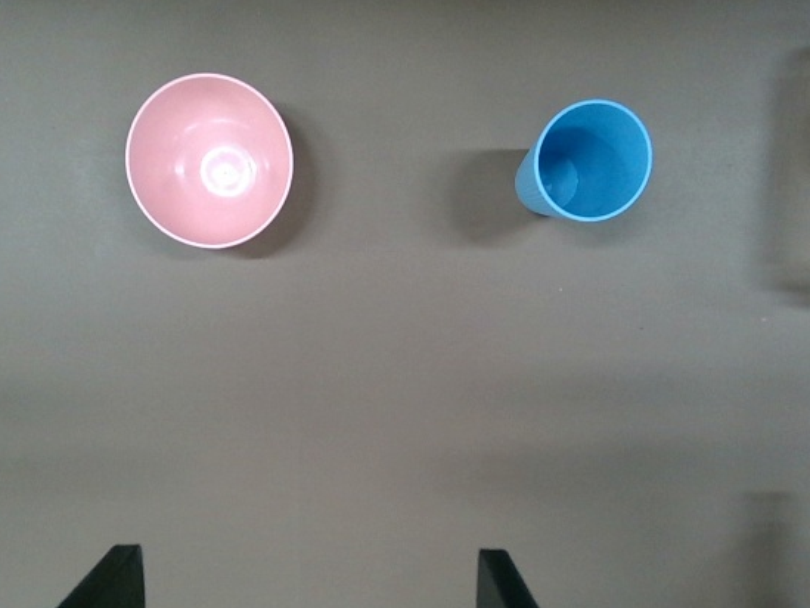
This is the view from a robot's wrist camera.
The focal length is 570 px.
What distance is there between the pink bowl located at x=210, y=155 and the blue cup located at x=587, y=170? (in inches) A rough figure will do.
13
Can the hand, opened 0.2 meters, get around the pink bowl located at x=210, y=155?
Yep.
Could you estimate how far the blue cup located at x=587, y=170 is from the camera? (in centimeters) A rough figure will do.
48
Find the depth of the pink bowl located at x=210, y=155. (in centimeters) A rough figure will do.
50
